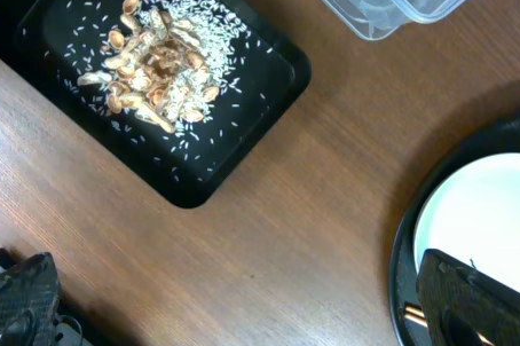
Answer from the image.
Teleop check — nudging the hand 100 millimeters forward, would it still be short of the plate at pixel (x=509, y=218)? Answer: Yep.
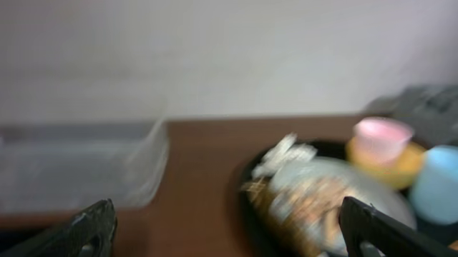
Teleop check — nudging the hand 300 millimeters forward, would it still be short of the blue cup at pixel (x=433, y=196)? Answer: Nope.
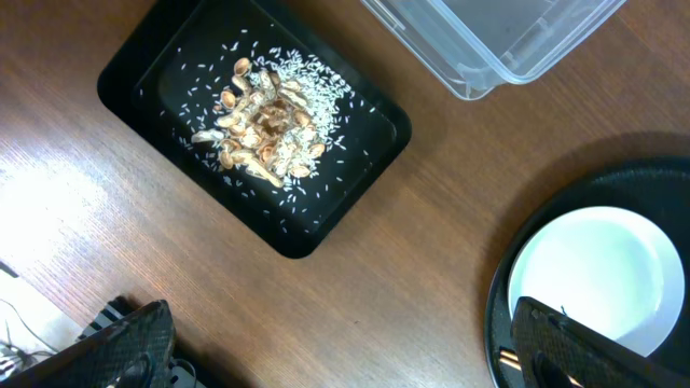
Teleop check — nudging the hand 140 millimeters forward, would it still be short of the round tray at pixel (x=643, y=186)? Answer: Yep.
